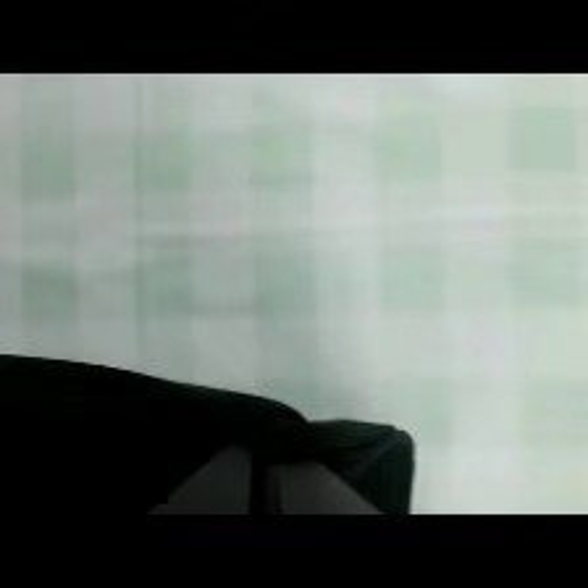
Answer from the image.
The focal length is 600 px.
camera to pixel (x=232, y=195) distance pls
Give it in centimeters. 39.8 centimetres
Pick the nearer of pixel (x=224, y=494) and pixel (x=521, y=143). pixel (x=224, y=494)
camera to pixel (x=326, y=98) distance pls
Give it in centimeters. 39.6 centimetres
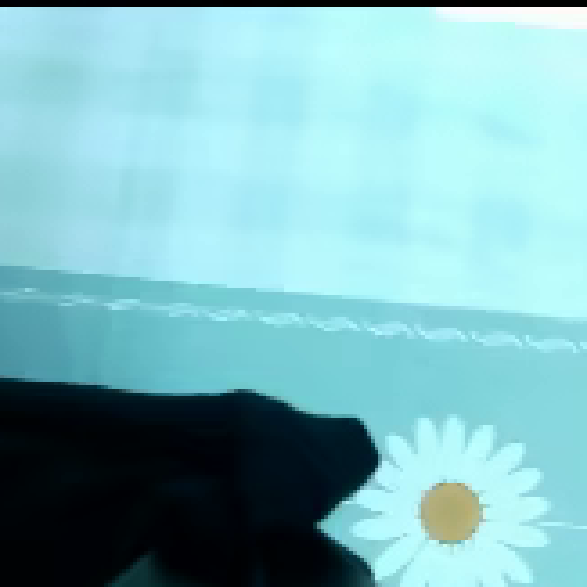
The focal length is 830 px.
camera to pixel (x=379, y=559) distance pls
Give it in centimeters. 53.1 centimetres
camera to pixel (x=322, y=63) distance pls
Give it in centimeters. 63.2 centimetres
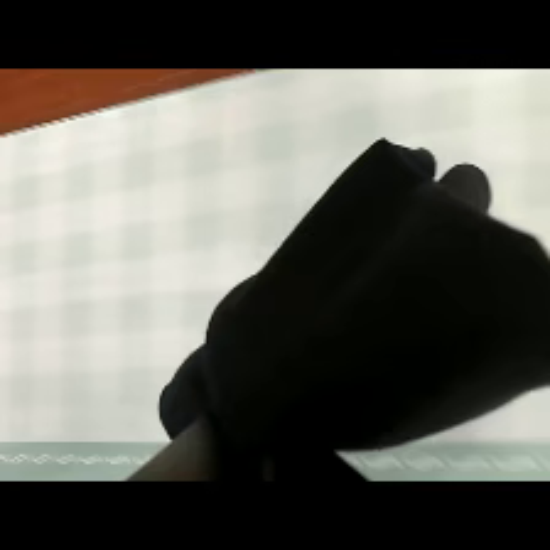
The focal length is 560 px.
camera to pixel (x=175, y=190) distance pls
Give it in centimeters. 61.1 centimetres
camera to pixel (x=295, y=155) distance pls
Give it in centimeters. 55.7 centimetres
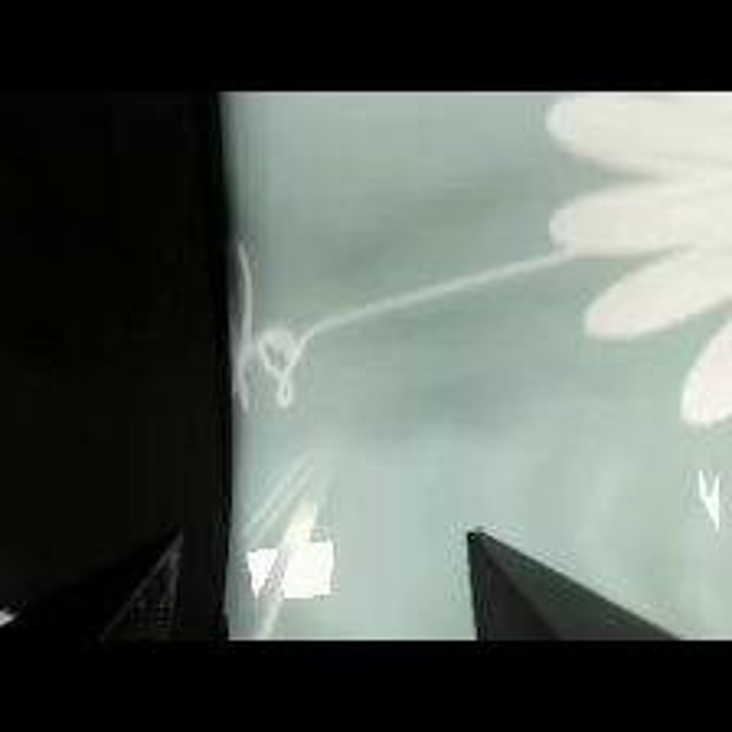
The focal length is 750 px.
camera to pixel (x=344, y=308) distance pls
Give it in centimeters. 19.9 centimetres
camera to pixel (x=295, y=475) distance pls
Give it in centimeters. 22.8 centimetres
